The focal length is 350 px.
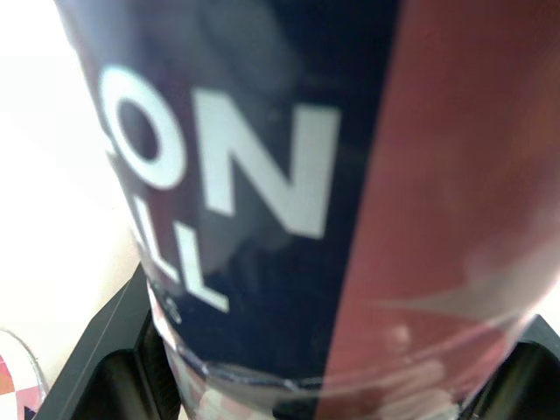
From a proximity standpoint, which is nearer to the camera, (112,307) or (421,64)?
(421,64)

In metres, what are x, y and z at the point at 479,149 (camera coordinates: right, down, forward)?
(0.022, -0.007, 0.038)

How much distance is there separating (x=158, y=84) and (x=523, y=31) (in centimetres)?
3.8

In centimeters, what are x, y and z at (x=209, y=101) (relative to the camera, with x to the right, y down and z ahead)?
(-0.8, -1.2, 3.8)

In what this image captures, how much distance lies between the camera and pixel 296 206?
41mm

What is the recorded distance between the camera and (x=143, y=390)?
6.4 centimetres

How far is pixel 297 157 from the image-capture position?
38 millimetres

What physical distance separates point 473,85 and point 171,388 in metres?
0.073

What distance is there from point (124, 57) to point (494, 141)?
0.140 feet

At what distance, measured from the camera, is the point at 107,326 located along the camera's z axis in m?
0.063

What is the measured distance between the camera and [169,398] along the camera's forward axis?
0.069 m

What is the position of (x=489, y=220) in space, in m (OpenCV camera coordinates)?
(0.026, 0.001, 0.042)

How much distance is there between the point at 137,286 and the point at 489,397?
0.073 m

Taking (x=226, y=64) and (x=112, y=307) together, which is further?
(x=112, y=307)

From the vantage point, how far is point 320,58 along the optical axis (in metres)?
0.034

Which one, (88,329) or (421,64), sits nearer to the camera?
(421,64)

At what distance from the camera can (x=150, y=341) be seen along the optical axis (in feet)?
0.204

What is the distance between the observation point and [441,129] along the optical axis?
3.6 cm

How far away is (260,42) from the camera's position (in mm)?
34

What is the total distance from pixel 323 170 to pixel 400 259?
0.015 m
